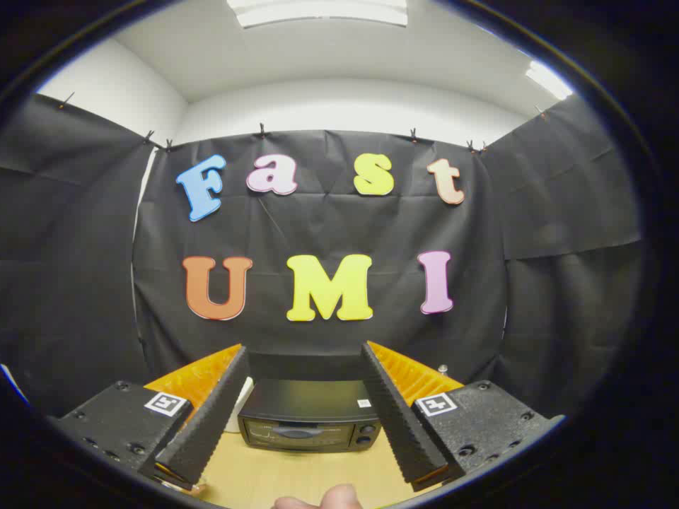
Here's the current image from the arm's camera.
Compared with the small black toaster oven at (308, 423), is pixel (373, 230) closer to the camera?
Nope
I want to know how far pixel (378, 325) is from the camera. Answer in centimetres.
Pixel (378, 325) sits 88 cm from the camera.
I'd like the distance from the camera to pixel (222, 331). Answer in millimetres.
From the viewpoint of this photo, pixel (222, 331) is 802 mm away.
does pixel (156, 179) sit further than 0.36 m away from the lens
Yep
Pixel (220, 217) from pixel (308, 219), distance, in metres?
Measured point to point, pixel (220, 217) and pixel (308, 219) are 0.40 m apart.
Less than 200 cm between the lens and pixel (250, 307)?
Yep
